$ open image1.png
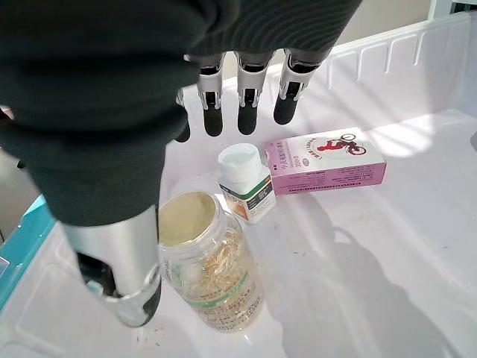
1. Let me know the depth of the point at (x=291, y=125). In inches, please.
The depth is 10.8 inches.
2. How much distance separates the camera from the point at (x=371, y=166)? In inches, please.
That's 8.5 inches.
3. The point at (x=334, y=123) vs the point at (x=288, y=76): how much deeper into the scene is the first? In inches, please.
5.6 inches, approximately.
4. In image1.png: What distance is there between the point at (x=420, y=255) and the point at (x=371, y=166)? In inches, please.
I'd say 3.3 inches.
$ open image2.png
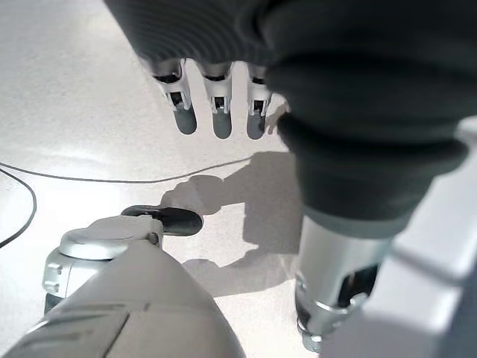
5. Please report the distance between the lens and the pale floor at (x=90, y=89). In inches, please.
22.2 inches.
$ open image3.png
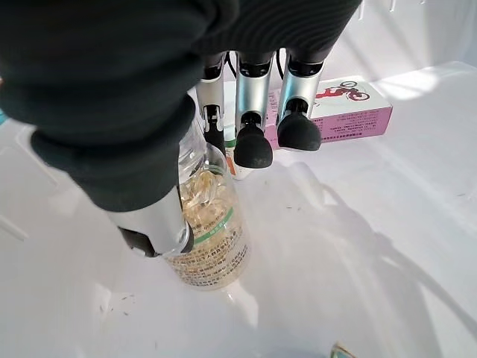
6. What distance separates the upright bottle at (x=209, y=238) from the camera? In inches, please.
It's roughly 4.5 inches from the lens.
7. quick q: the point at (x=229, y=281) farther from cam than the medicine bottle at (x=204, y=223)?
Yep
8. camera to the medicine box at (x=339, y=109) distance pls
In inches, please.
Depth: 7.7 inches.
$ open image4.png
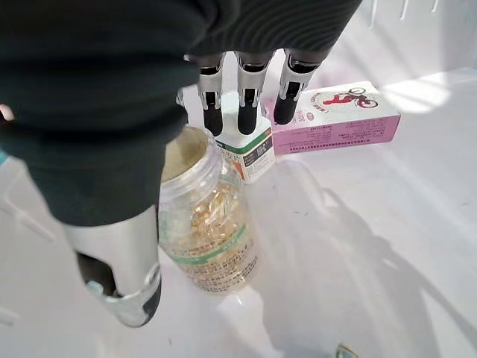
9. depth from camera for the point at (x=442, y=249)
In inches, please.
The camera is 5.3 inches from the point at (x=442, y=249).
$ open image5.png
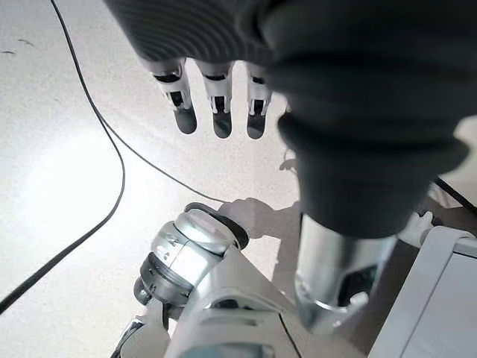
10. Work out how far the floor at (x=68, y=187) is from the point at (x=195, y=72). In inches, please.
approx 17.7 inches
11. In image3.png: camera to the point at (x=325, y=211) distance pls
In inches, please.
The camera is 6.1 inches from the point at (x=325, y=211).
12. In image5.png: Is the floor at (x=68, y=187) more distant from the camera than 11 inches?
Yep
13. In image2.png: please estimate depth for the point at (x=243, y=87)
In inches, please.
The point at (x=243, y=87) sits about 25.8 inches away.
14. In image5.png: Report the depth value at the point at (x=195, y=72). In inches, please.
Approximately 25.4 inches.
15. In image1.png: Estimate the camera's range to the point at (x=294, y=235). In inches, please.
8.1 inches.
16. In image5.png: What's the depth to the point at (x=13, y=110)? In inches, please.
Maybe 21.9 inches.
